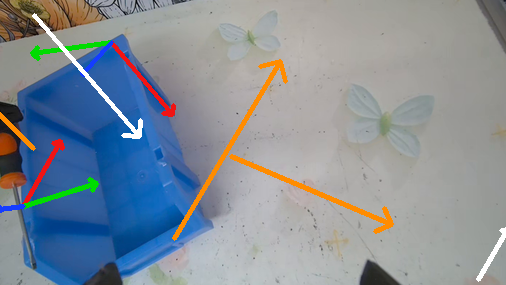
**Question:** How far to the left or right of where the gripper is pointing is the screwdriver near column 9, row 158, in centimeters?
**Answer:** 21 cm left

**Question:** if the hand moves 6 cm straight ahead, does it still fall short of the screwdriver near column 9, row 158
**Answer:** yes

